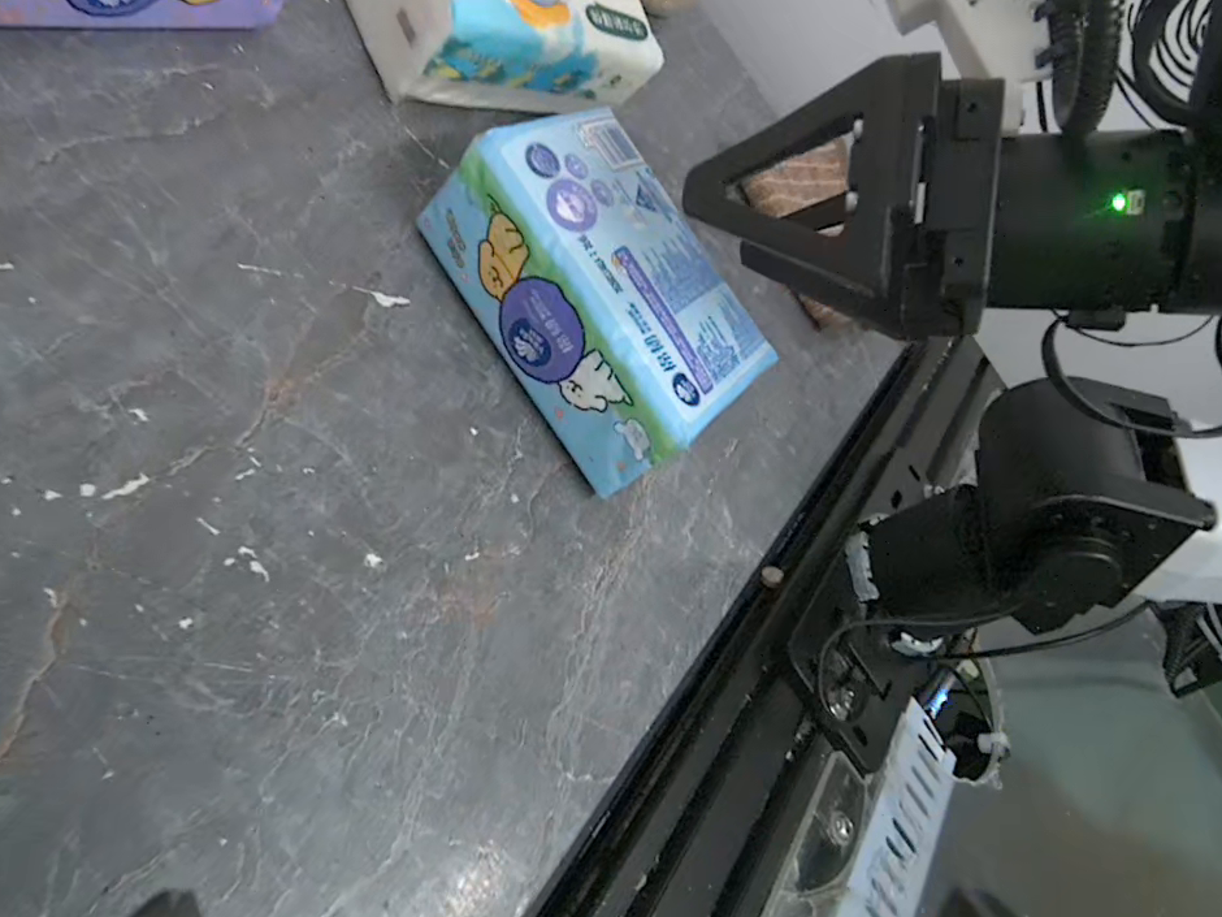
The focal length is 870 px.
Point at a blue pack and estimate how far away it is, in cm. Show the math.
Pixel: (614, 318)
Opposite edges: (488, 133), (695, 436)
Size in the image = sqrt((695 - 488)^2 + (436 - 133)^2) = 367 px
True size ≈ 13.4 cm
Depth = focal length * true size / size in the image = 870 * 13.4 / 367 = 31.8 cm
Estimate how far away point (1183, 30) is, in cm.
54.6
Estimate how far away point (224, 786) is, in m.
0.240
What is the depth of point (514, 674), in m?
0.312
